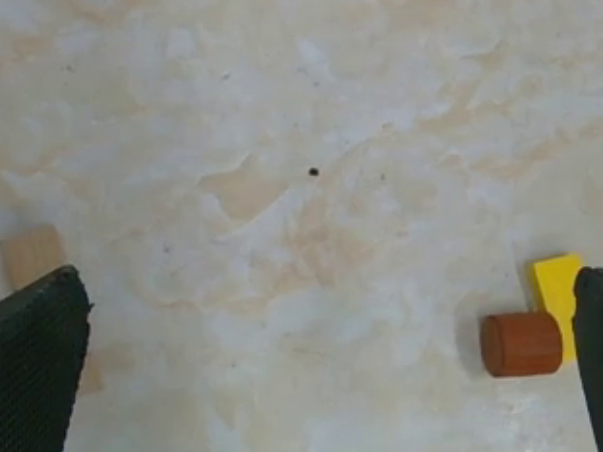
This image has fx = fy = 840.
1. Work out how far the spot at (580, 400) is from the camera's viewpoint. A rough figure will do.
Looks like 405 mm.
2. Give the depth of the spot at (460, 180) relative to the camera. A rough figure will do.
417 mm.
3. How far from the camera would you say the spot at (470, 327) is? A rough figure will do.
404 mm or so.
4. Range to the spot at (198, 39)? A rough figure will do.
Around 411 mm.
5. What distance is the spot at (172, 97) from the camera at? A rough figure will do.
404 mm.
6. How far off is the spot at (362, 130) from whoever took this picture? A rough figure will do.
Maybe 414 mm.
